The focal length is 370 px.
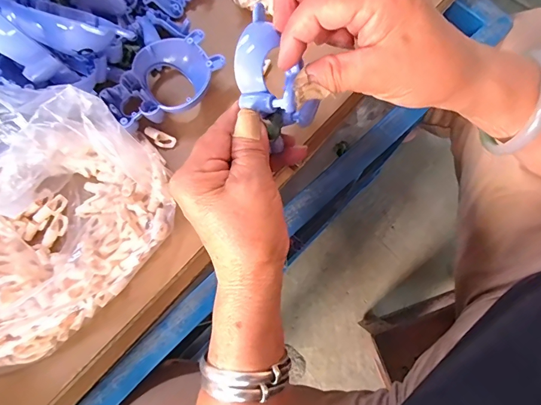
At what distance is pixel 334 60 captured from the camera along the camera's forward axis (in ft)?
0.701

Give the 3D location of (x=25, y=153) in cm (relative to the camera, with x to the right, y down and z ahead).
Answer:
(-14.5, -2.9, 22.3)

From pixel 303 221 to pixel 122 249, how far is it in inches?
5.47

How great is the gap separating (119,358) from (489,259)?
350mm

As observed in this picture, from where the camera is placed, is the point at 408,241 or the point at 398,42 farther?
the point at 408,241

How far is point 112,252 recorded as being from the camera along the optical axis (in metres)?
0.272

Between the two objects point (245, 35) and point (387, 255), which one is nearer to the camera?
point (245, 35)

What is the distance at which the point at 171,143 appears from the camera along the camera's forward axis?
294 millimetres

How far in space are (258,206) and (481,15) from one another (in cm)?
31.0

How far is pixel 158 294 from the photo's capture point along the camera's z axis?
11.01 inches

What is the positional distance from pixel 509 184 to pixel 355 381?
0.468m

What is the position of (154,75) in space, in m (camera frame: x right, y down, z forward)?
(-0.097, -0.107, 0.311)

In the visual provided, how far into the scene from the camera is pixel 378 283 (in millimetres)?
701

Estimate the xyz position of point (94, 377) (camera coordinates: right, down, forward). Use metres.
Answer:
(-0.129, 0.129, 0.275)

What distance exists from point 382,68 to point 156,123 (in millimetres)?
179

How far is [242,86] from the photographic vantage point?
233 millimetres

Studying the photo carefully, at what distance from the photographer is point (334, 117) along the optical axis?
0.304 metres

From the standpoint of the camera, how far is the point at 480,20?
34.4 centimetres

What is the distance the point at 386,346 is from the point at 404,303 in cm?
26.2

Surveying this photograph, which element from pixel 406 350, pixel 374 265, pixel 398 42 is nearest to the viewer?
pixel 398 42

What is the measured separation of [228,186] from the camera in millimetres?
205

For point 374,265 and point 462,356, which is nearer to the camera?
point 462,356

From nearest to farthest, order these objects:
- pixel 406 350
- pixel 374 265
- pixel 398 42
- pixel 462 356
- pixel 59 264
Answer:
pixel 398 42 → pixel 462 356 → pixel 59 264 → pixel 406 350 → pixel 374 265
